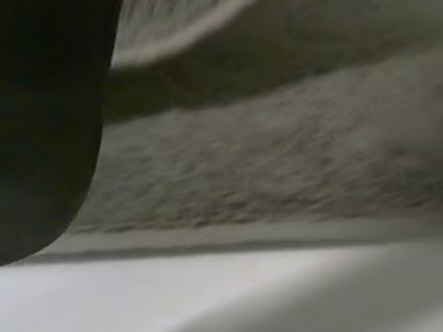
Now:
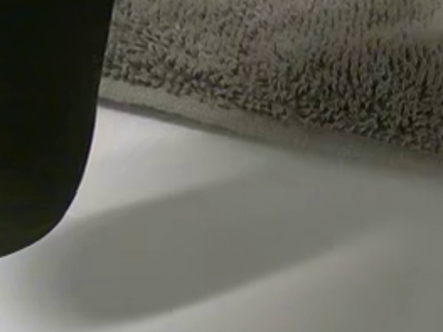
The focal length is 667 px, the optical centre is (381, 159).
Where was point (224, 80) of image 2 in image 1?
[313, 195]
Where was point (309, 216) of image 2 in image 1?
[432, 301]
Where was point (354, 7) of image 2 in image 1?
[412, 87]
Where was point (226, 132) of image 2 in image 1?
[332, 243]
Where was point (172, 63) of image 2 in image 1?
[263, 194]
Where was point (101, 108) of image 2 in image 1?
[215, 256]
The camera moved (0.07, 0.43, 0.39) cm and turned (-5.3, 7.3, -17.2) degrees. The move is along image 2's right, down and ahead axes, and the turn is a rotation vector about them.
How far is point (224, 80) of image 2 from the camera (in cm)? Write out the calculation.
In image 1: (313, 195)
Lens distortion: small
Corrected for the turn = (313, 195) rotated by (5.3, -7.3, 17.2) degrees = (228, 99)
Shift in y = 99 − 80 = 19 px
Pixels from centre = 99 − 159 = -60 px
Depth = (focal length × move down − pixels from centre × move ahead) ÷ shift = (667 × 0.43 − (-60) × 0.39) ÷ 19 = (286.81 − (-23.4)) ÷ 19 = 310.21 ÷ 19 = 16.3 cm
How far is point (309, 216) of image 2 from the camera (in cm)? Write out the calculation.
In image 1: (432, 301)
Lens distortion: small
Corrected for the turn = (432, 301) rotated by (5.3, -7.3, 17.2) degrees = (313, 235)
Shift in y = 235 − 216 = 19 px
Pixels from centre = 235 − 159 = 76 px
Depth = (focal length × move down − pixels from centre × move ahead) ÷ shift = (667 × 0.43 − 76 × 0.39) ÷ 19 = (286.81 − 29.64) ÷ 19 = 257.17 ÷ 19 = 13.5 cm
